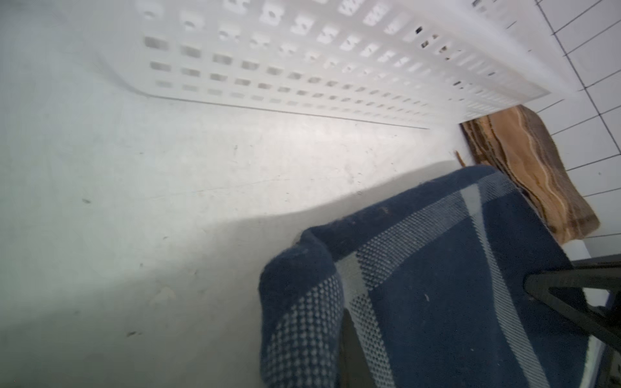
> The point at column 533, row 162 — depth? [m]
Approx. 0.305 m
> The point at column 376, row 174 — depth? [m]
Approx. 0.178 m
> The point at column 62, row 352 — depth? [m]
Approx. 0.073 m
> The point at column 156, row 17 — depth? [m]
Approx. 0.065 m
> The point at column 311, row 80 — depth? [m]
Approx. 0.107 m
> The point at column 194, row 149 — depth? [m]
Approx. 0.112 m
